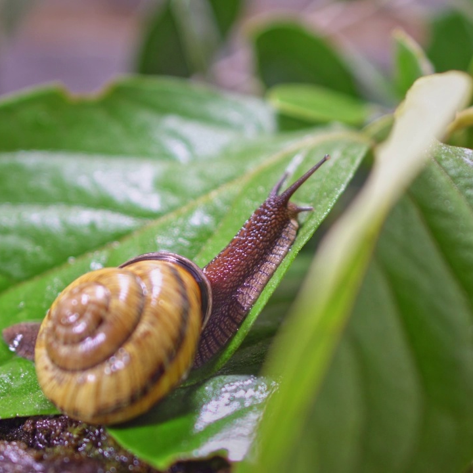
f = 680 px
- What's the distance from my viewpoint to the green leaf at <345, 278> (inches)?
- Approx. 3.4 inches
